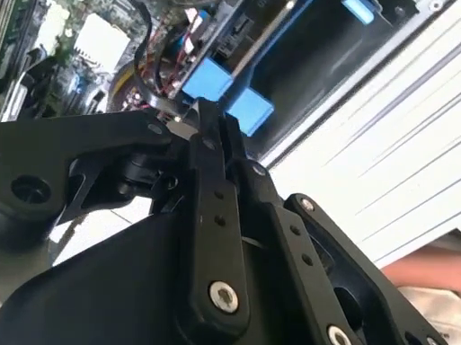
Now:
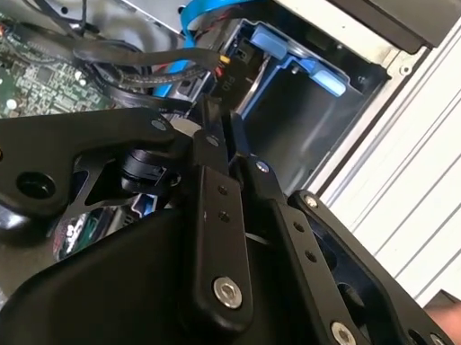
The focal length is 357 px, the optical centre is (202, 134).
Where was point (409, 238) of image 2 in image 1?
[435, 177]
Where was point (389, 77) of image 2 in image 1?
[417, 11]
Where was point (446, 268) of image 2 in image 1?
out of view
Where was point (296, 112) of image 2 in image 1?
[335, 36]
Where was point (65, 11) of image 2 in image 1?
out of view
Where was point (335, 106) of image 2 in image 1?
[367, 34]
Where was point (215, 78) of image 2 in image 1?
out of view
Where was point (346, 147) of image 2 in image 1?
[361, 74]
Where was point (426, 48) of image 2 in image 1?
out of view
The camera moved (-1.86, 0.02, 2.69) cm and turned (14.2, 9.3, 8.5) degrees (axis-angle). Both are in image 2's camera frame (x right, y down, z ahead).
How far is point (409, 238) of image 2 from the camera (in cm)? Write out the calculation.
Match in image 1: (435, 177)
Lens distortion: small
With the camera's turn undone = (435, 177) rotated by (-14.2, -9.3, -8.5) degrees = (378, 233)
Parallax in x = 378 - 409 = -31 px
Pixels from centre = 378 - 202 = 176 px
Depth = (focal length * move right - pixels from centre * move ahead) / parallax = (357 * (-1.86) - 176 * 2.69) / (-31) = (-664.02 - 473.44) / (-31) = -1137.46 / (-31) = 36.7 cm
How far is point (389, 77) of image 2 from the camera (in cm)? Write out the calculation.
Match in image 1: (417, 11)
Lens distortion: small
With the camera's turn undone = (417, 11) rotated by (-14.2, -9.3, -8.5) degrees = (324, 87)
Parallax in x = 324 - 389 = -65 px
Pixels from centre = 324 - 202 = 122 px
Depth = (focal length * move right - pixels from centre * move ahead) / parallax = (357 * (-1.86) - 122 * 2.69) / (-65) = (-664.02 - 328.18) / (-65) = -992.2 / (-65) = 15.3 cm
